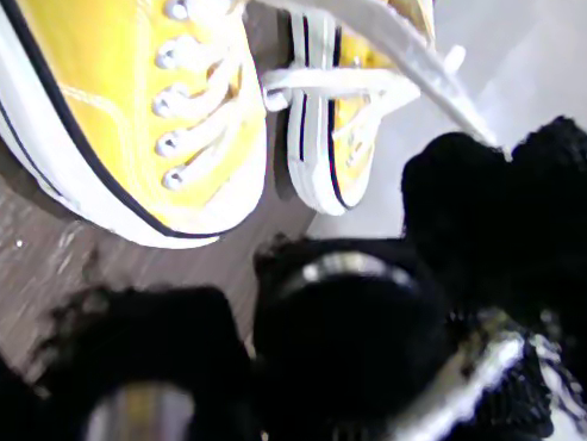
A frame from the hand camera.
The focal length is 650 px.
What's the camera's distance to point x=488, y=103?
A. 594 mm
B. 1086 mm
A
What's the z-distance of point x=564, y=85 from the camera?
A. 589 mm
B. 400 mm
A
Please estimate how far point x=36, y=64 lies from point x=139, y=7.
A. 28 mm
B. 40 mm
A
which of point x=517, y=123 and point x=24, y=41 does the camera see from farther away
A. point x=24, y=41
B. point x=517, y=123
B
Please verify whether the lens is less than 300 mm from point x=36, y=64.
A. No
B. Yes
B
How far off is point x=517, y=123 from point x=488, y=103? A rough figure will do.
31 mm
